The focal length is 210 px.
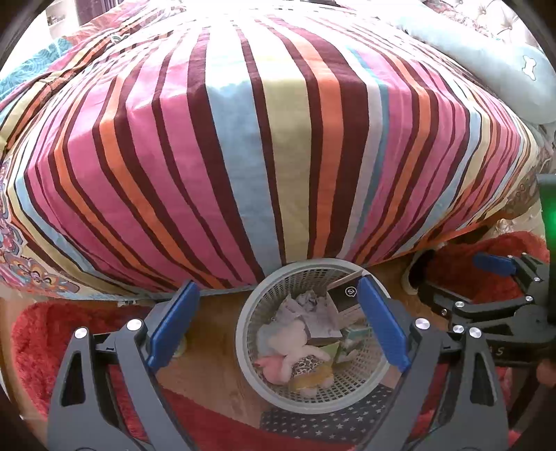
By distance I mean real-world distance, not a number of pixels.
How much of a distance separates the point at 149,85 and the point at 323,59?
12.4cm

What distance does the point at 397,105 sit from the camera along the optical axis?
0.116m

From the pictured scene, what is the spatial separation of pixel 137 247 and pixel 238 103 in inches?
7.24

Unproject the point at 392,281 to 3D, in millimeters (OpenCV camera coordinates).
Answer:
(313, 156, 507)

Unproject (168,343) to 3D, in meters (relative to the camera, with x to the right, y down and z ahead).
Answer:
(-0.047, 0.051, 0.072)

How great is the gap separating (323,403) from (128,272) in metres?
0.324

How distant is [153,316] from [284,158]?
0.125 m

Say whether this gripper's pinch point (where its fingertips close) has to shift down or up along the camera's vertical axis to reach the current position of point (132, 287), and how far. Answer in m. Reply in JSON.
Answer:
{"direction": "down", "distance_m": 0.073}

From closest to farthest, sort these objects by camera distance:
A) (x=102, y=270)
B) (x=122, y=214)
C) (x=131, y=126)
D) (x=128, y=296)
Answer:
(x=131, y=126) → (x=122, y=214) → (x=102, y=270) → (x=128, y=296)

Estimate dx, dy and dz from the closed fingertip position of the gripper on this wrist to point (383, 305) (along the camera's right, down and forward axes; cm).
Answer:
(5.0, 0.4, -4.3)

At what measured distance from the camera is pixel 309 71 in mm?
108

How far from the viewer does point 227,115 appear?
0.368 feet

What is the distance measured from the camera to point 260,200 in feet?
0.580

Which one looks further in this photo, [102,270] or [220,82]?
[102,270]

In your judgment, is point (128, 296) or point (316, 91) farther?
point (128, 296)

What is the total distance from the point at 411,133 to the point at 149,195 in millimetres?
215

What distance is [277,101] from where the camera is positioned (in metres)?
0.111

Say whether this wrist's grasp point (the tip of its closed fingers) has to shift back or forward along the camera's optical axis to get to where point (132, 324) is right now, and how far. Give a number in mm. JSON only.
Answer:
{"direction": "back", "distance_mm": 65}

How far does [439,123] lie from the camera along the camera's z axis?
0.126 m

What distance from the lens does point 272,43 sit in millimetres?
119

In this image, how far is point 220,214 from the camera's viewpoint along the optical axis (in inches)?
7.13

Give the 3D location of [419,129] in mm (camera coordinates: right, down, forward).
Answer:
(114, -76, 131)

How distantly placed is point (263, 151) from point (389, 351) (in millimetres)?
135

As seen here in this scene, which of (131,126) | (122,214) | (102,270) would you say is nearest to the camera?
(131,126)

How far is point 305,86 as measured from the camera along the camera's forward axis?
4.23 inches

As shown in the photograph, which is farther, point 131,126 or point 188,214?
point 188,214

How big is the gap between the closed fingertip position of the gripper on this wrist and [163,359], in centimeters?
8.4
